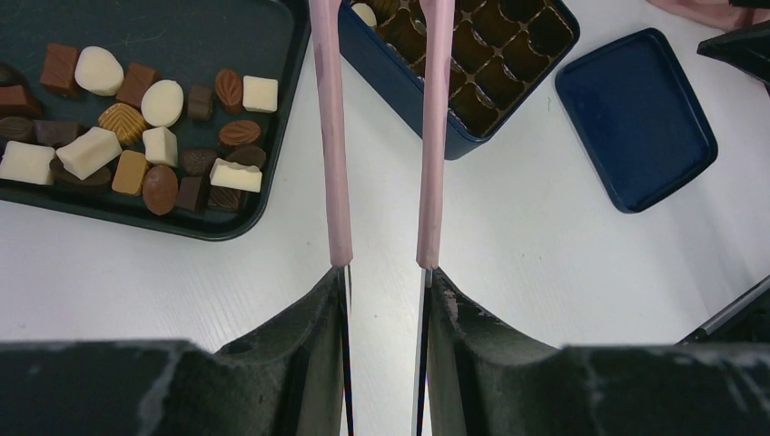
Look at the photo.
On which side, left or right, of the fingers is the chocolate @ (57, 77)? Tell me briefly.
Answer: The side of the gripper that the chocolate @ (57, 77) is on is the left.
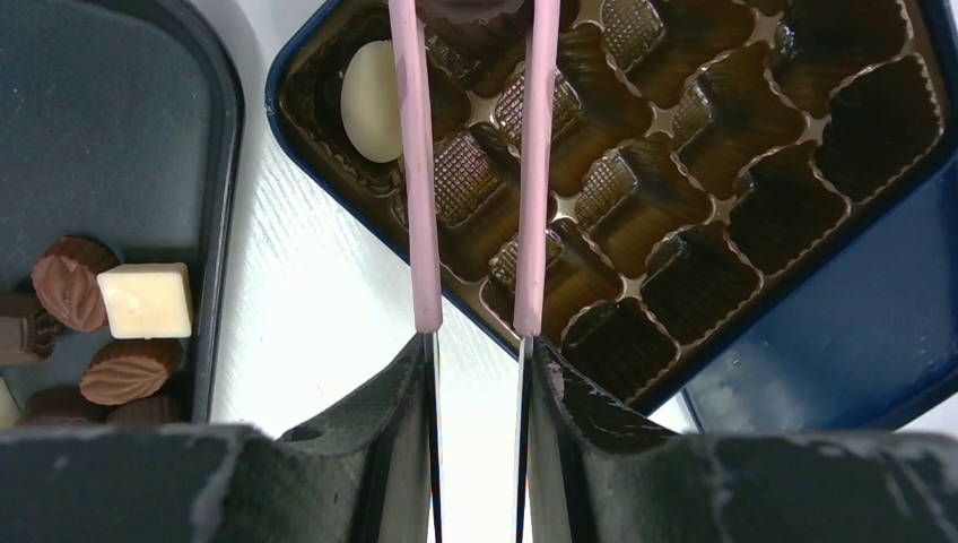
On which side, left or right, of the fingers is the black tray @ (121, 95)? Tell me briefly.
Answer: The side of the gripper that the black tray @ (121, 95) is on is the left.
